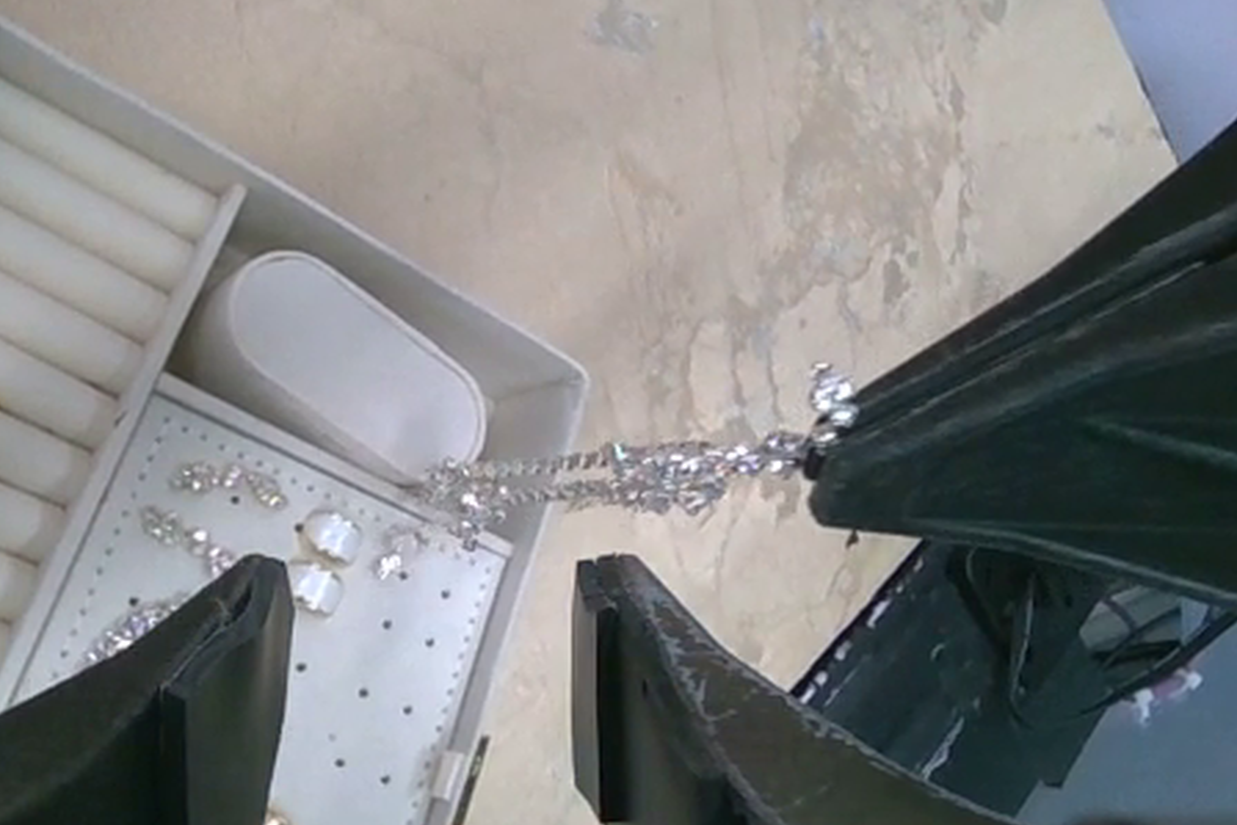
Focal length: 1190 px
- Which vertical direction in the frame gets the white cushion at (349, 357) over to the white studded panel at (385, 660)?
- down
- Is the white cushion at (349, 357) less than 50 millimetres in width? Answer yes or no.
- yes
